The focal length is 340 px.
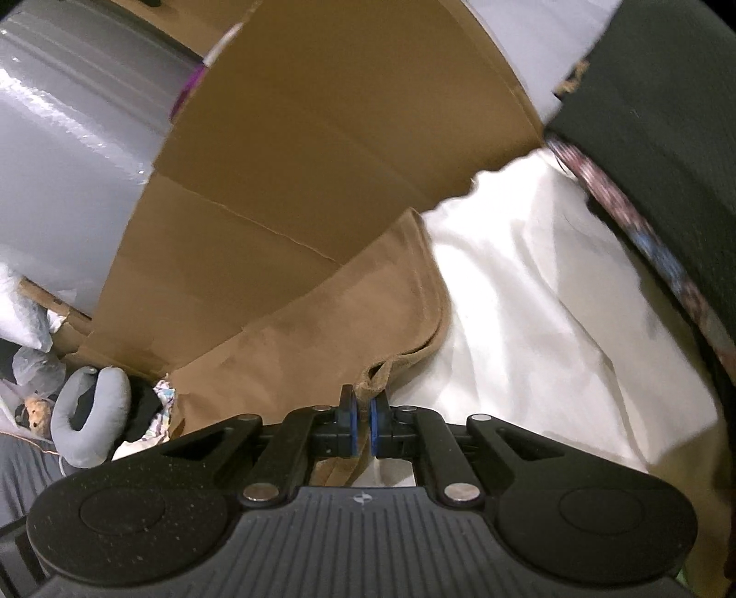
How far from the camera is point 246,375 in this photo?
35.8 centimetres

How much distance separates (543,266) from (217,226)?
30.2 centimetres

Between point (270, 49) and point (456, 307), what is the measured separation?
0.202 meters

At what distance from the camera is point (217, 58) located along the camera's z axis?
0.527 ft

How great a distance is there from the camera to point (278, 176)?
0.834 ft

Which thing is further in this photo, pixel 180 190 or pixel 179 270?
pixel 179 270

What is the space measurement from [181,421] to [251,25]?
1.635ft

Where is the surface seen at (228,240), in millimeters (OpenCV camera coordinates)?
(-146, -66, 342)

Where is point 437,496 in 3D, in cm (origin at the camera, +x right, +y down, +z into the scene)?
(1.3, 3.5, 5.4)

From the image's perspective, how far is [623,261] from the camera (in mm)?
130

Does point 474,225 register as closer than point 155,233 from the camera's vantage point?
Yes

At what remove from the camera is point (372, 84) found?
18.9cm

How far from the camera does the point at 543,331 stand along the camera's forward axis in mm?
152

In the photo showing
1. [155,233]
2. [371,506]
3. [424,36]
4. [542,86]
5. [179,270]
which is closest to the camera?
[371,506]

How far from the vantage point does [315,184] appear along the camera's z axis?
26.4cm

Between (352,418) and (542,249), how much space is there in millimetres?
138

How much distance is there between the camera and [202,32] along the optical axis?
37.9 cm

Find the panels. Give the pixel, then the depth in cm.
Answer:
(321,138), 22.5 cm
